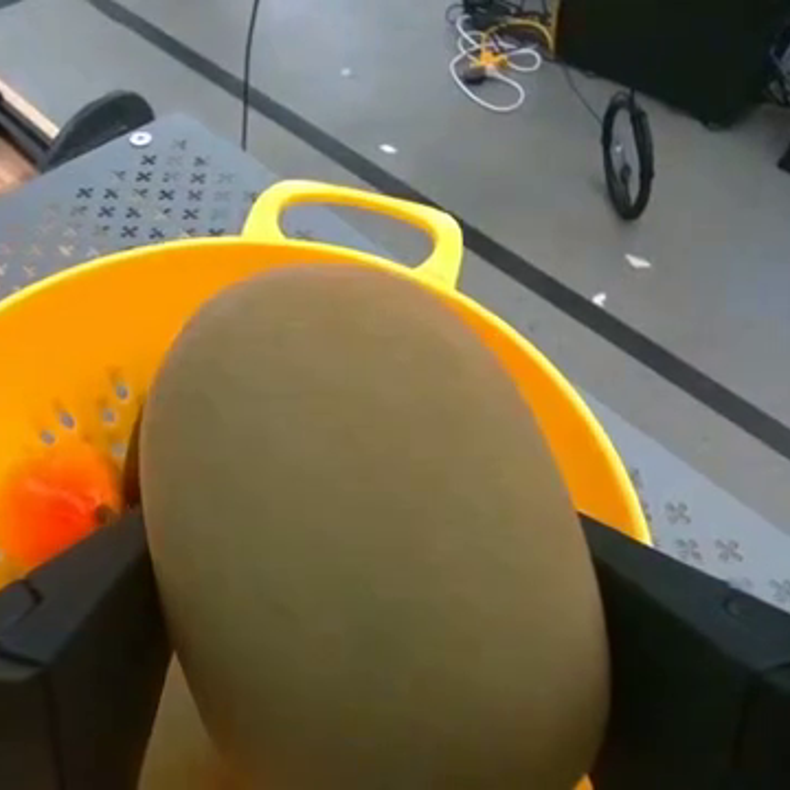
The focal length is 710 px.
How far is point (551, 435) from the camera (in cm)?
14.7
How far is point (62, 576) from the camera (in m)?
0.074
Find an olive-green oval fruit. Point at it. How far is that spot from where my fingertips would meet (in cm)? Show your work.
Where the fingertips would meet: pixel (368, 521), depth: about 10.9 cm
Olive-green oval fruit: pixel (371, 549), depth: about 6.7 cm
Forward = object depth - fingertip depth = 6.7 - 10.9 = -4.2 cm
Right of the fingertips: about -0.4 cm
Down from the fingertips: about -0.4 cm
Distance = sqrt(forward^2 + right^2 + down^2) = sqrt((-4.2)^2 + (-0.4)^2 + (-0.4)^2) = 4.2 cm
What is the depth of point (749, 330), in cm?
160.9
